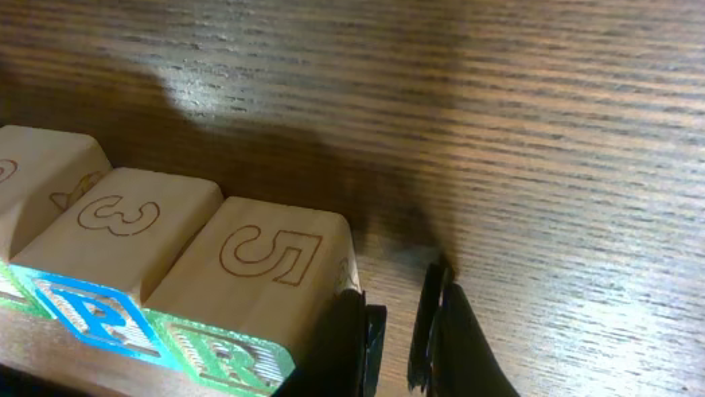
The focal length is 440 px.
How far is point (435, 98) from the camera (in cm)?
7.0
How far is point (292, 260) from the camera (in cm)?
8.3
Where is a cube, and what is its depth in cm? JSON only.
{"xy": [97, 261], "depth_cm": 8.0}
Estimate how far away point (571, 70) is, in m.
0.06
